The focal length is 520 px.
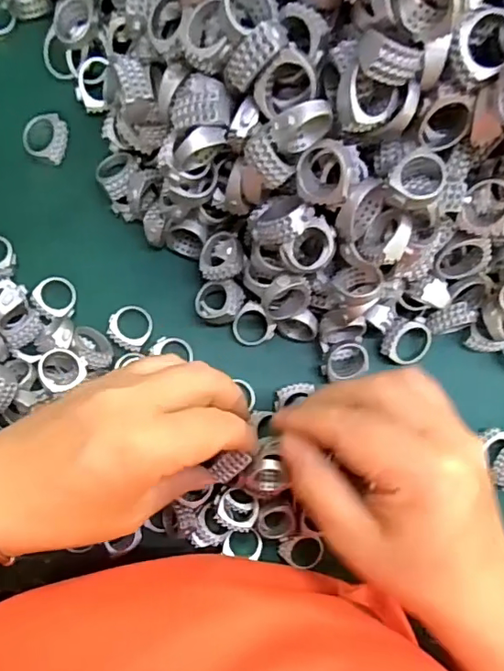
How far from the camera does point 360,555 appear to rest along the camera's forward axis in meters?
0.21

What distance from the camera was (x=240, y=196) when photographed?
269mm

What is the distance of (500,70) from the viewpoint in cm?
24.4

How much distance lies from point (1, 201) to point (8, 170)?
0.056 feet

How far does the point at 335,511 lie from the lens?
0.22m

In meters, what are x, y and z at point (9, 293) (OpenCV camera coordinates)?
(-0.131, -0.018, 0.276)

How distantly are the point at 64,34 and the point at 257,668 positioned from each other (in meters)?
0.32

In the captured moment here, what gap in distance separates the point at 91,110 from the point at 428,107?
0.17 m

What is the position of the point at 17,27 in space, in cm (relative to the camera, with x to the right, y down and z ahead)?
(-13.0, -15.3, 31.8)

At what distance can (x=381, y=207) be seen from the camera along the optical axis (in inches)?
10.61

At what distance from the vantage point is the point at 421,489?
0.661 feet

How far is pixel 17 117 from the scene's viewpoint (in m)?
0.32

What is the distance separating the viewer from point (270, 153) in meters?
0.25

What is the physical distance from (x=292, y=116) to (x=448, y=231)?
0.317ft

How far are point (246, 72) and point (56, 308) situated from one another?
0.14 m

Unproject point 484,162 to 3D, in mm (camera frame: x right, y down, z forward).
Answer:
(97, -66, 282)

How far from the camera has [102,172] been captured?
307mm

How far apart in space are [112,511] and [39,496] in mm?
29
